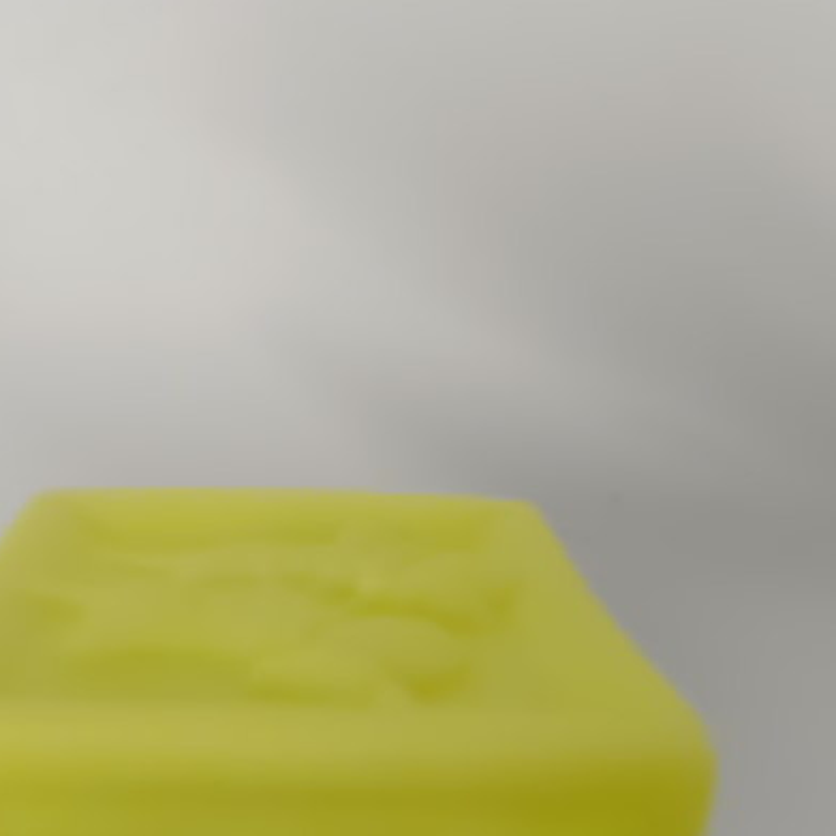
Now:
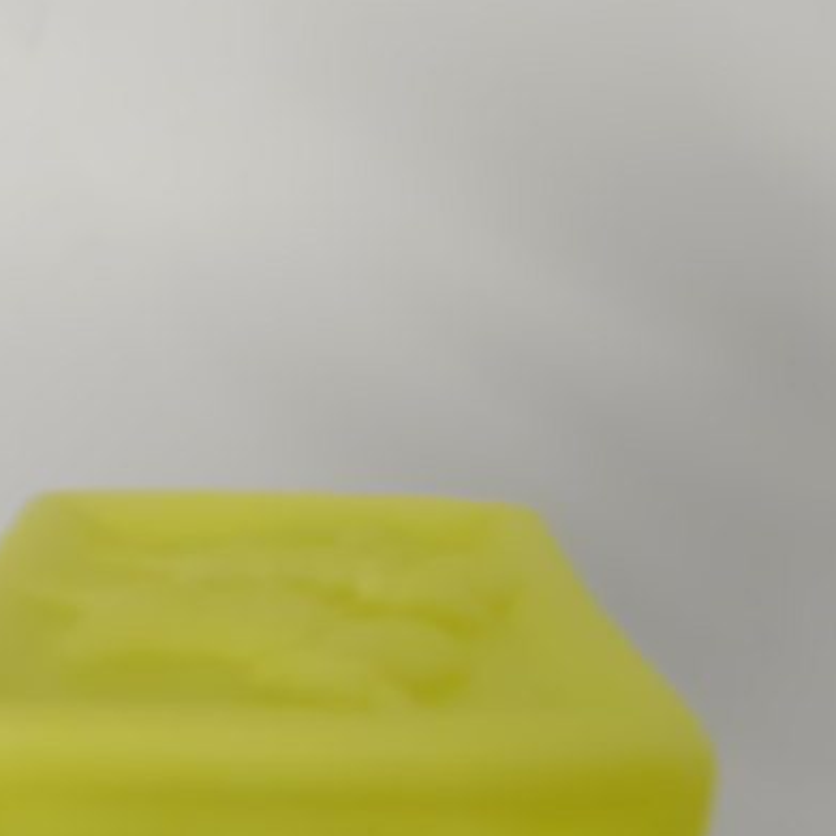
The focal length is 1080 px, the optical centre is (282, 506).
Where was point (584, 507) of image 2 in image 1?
[742, 668]
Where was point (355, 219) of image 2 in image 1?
[394, 230]
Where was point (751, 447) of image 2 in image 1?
out of view
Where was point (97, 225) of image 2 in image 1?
out of view
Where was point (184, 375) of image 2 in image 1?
[127, 471]
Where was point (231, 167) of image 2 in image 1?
[197, 149]
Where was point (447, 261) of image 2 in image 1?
[539, 296]
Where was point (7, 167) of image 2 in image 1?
out of view
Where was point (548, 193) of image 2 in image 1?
[701, 188]
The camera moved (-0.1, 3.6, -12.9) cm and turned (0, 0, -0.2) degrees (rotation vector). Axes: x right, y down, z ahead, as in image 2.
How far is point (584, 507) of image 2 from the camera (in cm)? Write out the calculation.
In image 1: (742, 668)
Lens distortion: small
Corrected for the turn = (742, 668) rotated by (0, 0, 0.2) degrees = (741, 670)
Disparity in y = 670 - 507 = 163 px
Pixels from centre = 670 - 506 = 164 px
Depth = (focal length · move down - pixels from centre · move ahead) / disparity = (1080 · 3.6 - 164 · (-12.9)) / 163 = (3888 - (-2115.6)) / 163 = 6003.6 / 163 = 36.8 cm
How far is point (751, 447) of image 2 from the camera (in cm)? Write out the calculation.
In image 1: out of view, so can't triangulate
Estimated depth ≈ 36.8 cm
